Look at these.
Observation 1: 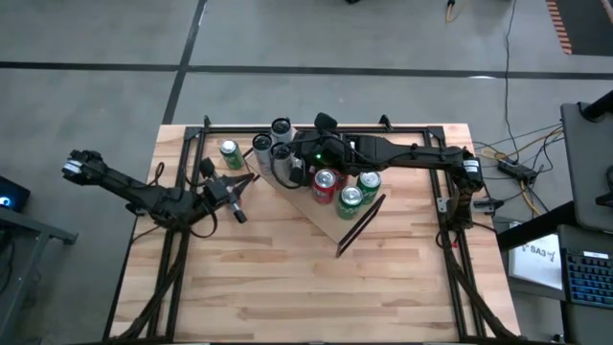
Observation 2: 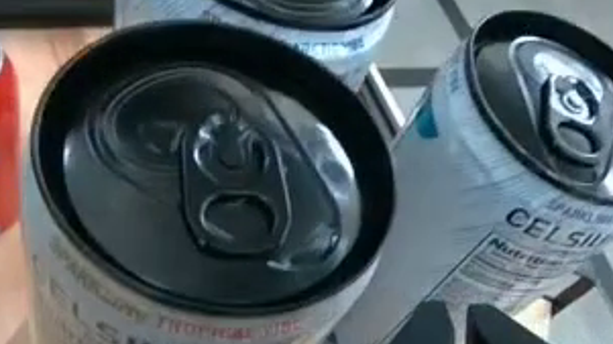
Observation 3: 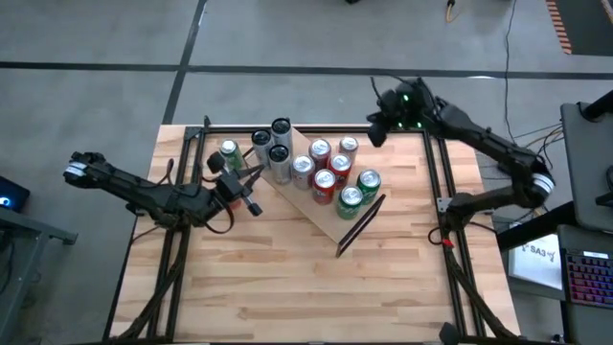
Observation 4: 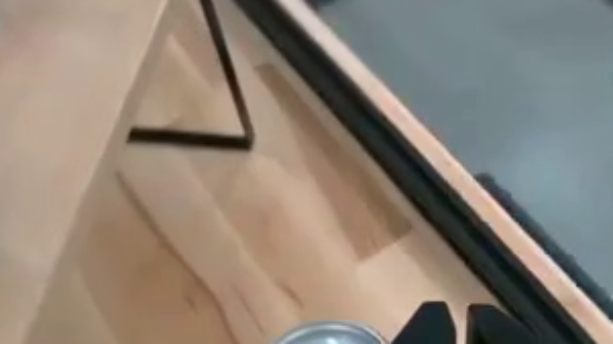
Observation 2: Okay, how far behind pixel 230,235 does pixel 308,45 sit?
0.033 metres behind.
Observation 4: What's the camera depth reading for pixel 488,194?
I'd say 0.393 metres.
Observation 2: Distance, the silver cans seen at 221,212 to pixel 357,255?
They're about 0.021 metres apart.
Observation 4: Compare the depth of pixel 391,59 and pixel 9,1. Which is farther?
Pixel 391,59, I'd say.
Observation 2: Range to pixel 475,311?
About 0.097 metres from the camera.
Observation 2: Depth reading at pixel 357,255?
Roughly 0.099 metres.
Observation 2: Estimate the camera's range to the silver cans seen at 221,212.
The depth is 0.096 metres.
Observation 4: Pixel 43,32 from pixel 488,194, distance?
Approximately 0.248 metres.
